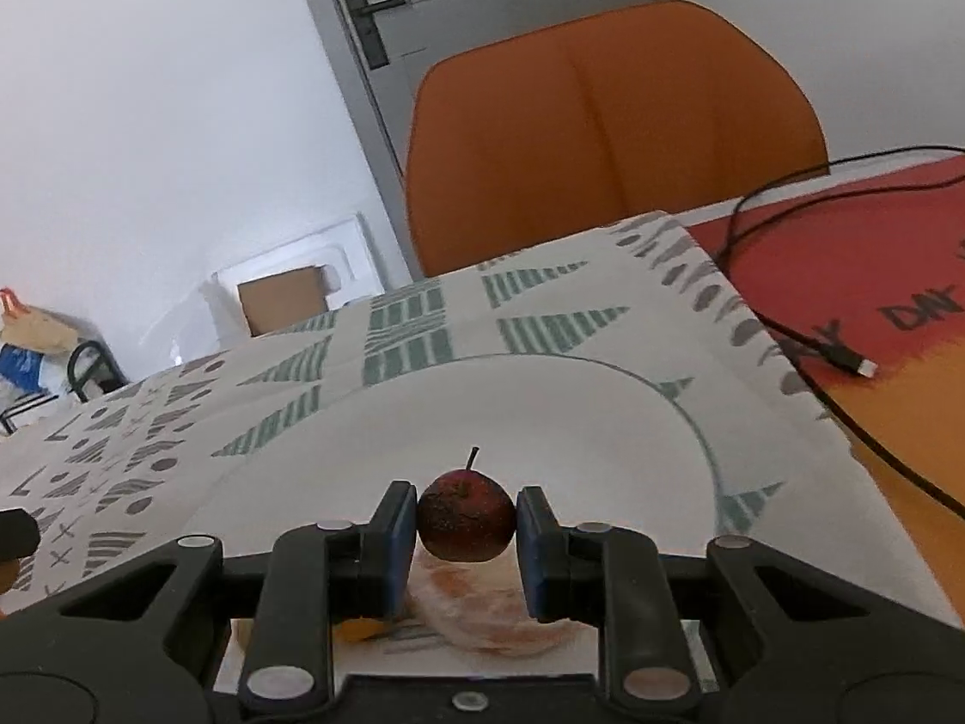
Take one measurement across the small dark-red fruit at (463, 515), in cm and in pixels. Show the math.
True size ≈ 2.0 cm
Edges: (435, 479), (496, 556)
Apparent size = √((496 - 435)² + (556 - 479)²) = 98 px
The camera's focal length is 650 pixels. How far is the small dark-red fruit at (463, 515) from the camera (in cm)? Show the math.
Depth = focal length · true size / apparent size = 650 · 2.0 / 98 = 13.3 cm
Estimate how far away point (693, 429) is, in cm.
19.3
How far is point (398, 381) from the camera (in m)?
0.287
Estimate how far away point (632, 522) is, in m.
0.194
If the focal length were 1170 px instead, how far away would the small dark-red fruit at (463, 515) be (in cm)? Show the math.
Depth = focal length · true size / apparent size = 1170 · 2.0 / 98 = 23.9 cm
